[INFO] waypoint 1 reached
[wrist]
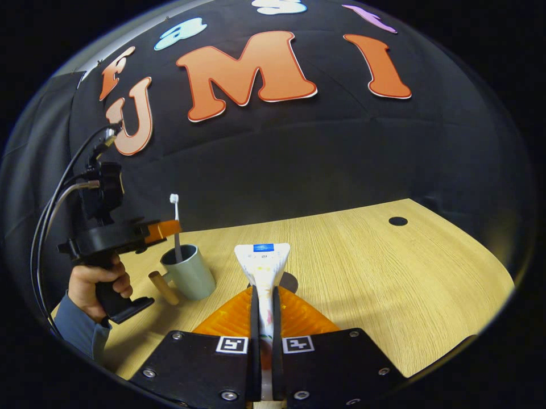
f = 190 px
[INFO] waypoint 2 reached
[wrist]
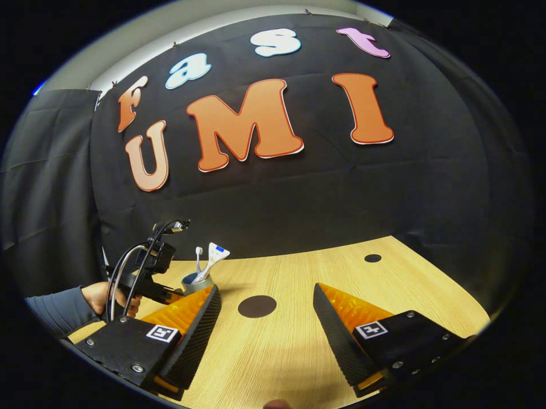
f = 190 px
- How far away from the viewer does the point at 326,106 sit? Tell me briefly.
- About 47.7 cm.
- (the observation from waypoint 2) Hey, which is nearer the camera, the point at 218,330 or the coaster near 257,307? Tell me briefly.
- The closer one is the point at 218,330.
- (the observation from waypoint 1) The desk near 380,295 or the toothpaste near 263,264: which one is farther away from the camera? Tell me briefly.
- It would be the desk.
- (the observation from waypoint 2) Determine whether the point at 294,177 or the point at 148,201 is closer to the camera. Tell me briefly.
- The point at 294,177 is nearer.
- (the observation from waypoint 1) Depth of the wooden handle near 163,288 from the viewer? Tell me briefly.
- Somewhere near 21.2 cm.
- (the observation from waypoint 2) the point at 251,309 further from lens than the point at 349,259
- no
